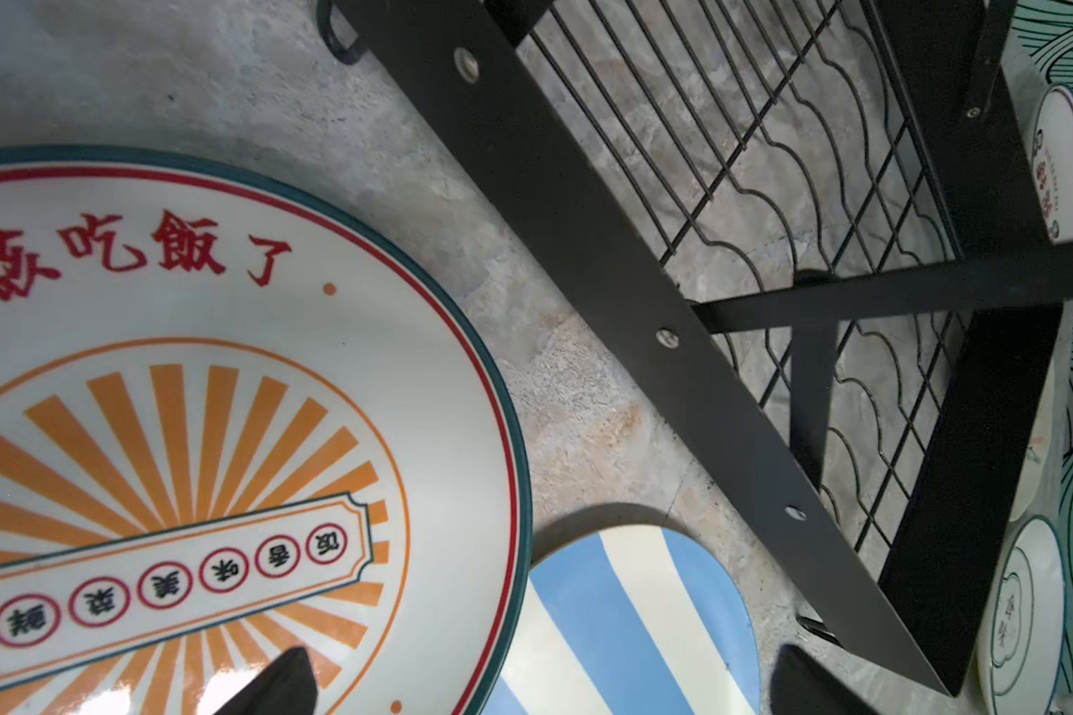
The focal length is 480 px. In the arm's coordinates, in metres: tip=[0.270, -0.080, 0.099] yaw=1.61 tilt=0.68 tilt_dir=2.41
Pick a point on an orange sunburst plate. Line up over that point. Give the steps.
Orange sunburst plate: pixel (169, 472)
Going straight down, the gripper lands at: (417, 546)
Gap right in the image ≈ -0.071 m
Gap up in the image ≈ 0.031 m
Image right, in the arm's axes = (cos(yaw), sin(yaw)) = (cos(1.61), sin(1.61)) = (-0.039, 0.999)
Image up, in the arm's axes = (-sin(yaw), cos(yaw)) = (-0.999, -0.039)
Move = gap right × image right + gap up × image up = -0.071 × (-0.039, 0.999) + 0.031 × (-0.999, -0.039) = (-0.028, -0.072) m
Goal = tip + move = (0.270, -0.080) + (-0.028, -0.072) = (0.242, -0.152) m
Length of the move = √((-0.028)² + (-0.072)²) = 0.077 m
Lined up already (within 0.02 m)? 0.077 ≥ 0.02, so no
